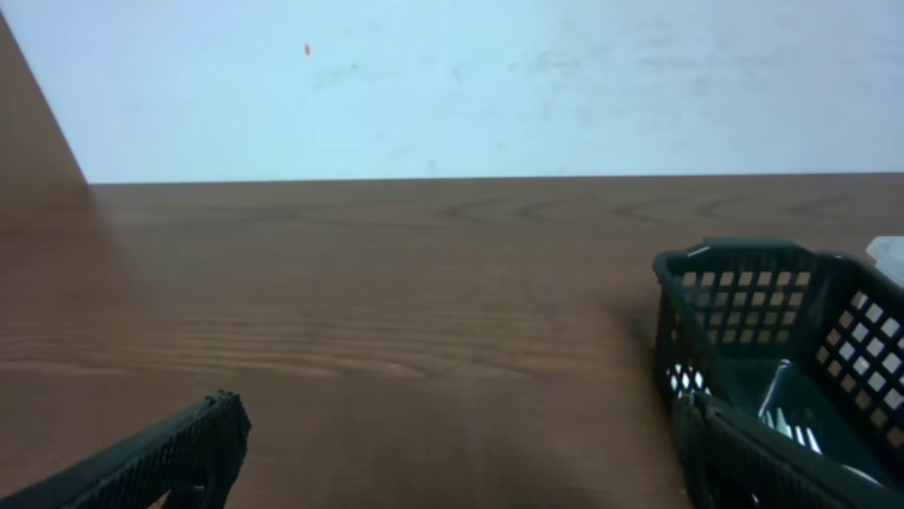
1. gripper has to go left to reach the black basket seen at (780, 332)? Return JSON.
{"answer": false}
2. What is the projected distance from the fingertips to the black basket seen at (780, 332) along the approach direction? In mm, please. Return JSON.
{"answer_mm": 183}
